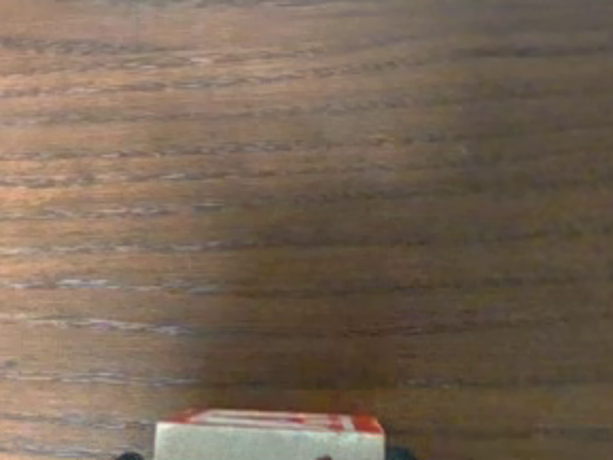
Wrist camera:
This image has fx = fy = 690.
The distance from the camera to the spot at pixel (164, 340) comes out to 12 centimetres.
From the viewpoint of this photo, the spot at pixel (594, 391) is 11 centimetres away.
The estimated depth of the spot at pixel (172, 181) from the camera is 12 centimetres.
Looking through the camera, the spot at pixel (109, 450) is about 12 centimetres away.
The depth at the spot at pixel (79, 217) is 12 centimetres.
From the lens, the spot at pixel (444, 395) is about 12 centimetres away.
